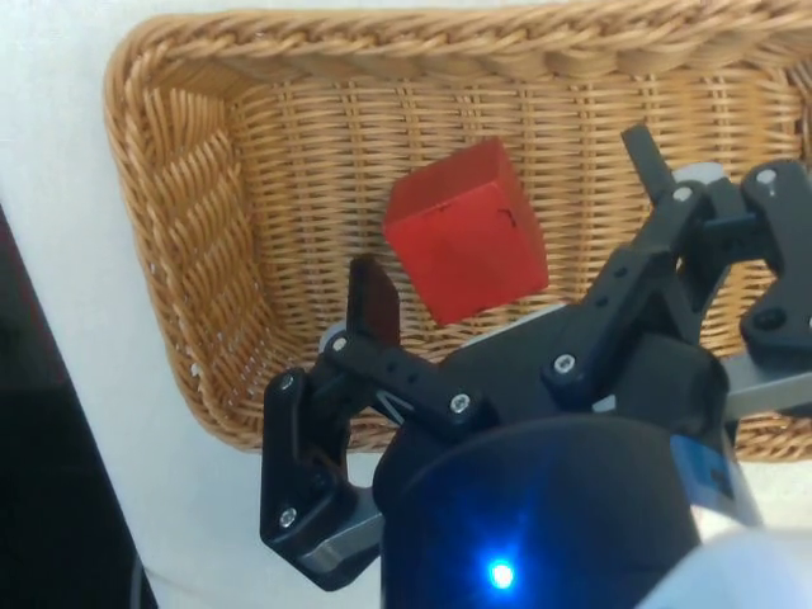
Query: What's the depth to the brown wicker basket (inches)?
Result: Maybe 13.4 in.
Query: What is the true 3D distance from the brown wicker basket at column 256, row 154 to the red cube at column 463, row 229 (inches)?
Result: 4.2 in or so.
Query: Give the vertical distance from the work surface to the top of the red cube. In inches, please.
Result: Its top is 2.5 in up.
